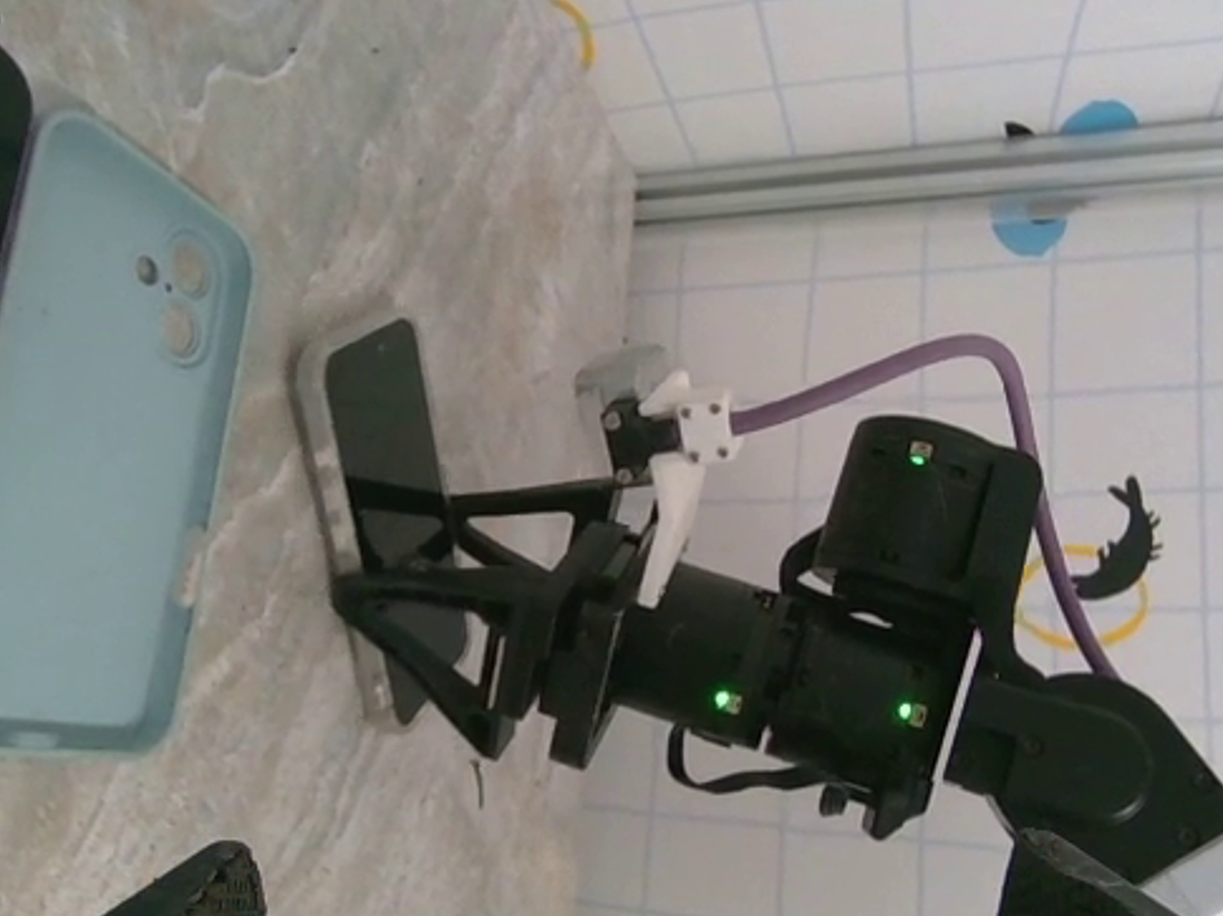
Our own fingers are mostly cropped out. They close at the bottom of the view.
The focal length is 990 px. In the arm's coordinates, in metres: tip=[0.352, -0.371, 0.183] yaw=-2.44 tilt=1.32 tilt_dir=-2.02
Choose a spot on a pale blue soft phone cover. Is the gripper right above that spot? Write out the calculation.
Pale blue soft phone cover: at (69, 569)
Where the gripper would land: left of the picture
Gap right in the picture ~ 0.103 m
Gap up in the picture ~ 0.019 m
Picture right, in the arm's axes = (cos(yaw), sin(yaw)) = (cos(-2.44), sin(-2.44)) = (-0.764, -0.645)
Picture up, in the arm's axes = (-sin(yaw), cos(yaw)) = (0.645, -0.764)
Move = gap right * picture right + gap up * picture up = 0.103 * (-0.764, -0.645) + 0.019 * (0.645, -0.764) = (-0.066, -0.081) m
Target = tip + move = (0.352, -0.371) + (-0.066, -0.081) = (0.286, -0.452) m
Distance to move = sqrt((-0.066)**2 + (-0.081)**2) = 0.104 m
Lined up (within 0.02 m)? 0.104 >= 0.02, so no
